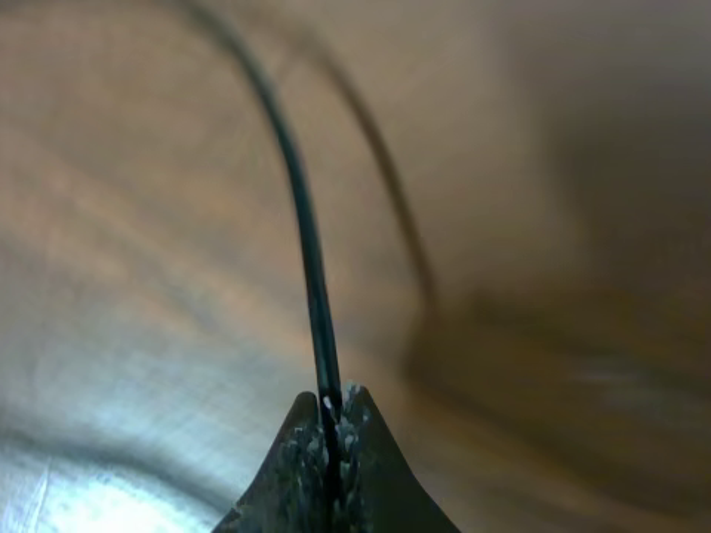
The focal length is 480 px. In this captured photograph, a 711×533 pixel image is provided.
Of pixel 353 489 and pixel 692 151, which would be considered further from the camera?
pixel 692 151

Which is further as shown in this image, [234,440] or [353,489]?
[234,440]

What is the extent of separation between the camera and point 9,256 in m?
0.153

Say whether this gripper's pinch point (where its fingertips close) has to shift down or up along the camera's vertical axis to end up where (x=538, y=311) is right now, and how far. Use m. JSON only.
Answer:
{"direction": "up", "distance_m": 0.020}

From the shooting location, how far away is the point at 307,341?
0.151 metres

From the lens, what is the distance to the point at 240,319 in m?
0.151

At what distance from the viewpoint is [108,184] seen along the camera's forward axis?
0.158m

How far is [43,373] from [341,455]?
0.405 ft

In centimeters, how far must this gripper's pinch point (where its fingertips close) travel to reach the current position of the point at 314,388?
5.4

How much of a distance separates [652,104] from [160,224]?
168 mm

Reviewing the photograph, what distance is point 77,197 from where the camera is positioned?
15.7cm

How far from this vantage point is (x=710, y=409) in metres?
0.150

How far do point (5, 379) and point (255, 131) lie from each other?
11.6cm

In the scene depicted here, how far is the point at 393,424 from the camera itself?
147 millimetres

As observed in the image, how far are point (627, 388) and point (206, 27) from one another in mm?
183

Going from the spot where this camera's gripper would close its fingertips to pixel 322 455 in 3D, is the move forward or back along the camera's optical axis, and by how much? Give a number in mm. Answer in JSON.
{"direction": "back", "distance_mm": 21}

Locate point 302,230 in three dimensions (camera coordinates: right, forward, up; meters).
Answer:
(-0.017, 0.156, 0.012)

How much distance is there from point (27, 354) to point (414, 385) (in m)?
0.125

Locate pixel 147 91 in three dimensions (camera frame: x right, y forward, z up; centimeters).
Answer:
(-7.3, 16.4, 6.2)

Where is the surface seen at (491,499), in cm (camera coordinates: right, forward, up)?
(4.0, 14.4, -6.9)

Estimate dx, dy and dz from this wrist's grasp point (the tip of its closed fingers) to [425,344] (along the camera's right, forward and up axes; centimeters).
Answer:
(2.9, 5.7, 1.0)

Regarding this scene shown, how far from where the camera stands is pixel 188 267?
6.06 inches

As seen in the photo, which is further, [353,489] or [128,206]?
[128,206]

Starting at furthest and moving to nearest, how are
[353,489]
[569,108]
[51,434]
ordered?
[569,108] > [51,434] > [353,489]

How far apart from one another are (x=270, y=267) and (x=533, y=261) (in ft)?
0.275

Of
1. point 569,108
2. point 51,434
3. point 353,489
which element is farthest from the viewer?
point 569,108

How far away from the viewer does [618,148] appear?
0.162m
